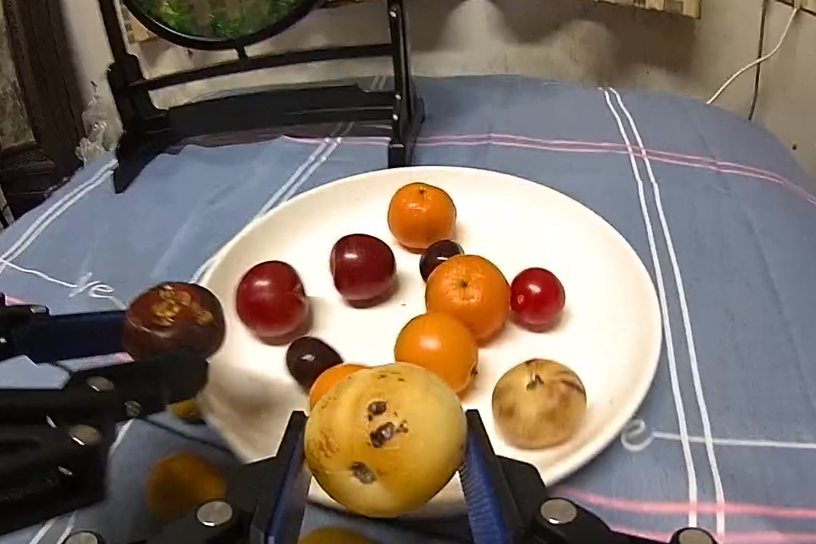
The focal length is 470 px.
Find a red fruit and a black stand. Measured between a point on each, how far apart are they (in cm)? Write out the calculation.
Red fruit: at (536, 291), depth ≈ 23.2 cm
Black stand: at (151, 130), depth ≈ 50.8 cm
Gap across the image ≈ 43.3 cm
Depth gap = 50.8 − 23.2 = 27.6 cm
Total distance = √(gap across the image² + depth gap²) = √(43.3² + 27.6²) = 51.3 cm
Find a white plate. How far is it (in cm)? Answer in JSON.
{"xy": [519, 222], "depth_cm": 30.2}
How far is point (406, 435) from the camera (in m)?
0.098
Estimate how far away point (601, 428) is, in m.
0.168
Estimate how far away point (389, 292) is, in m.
0.281
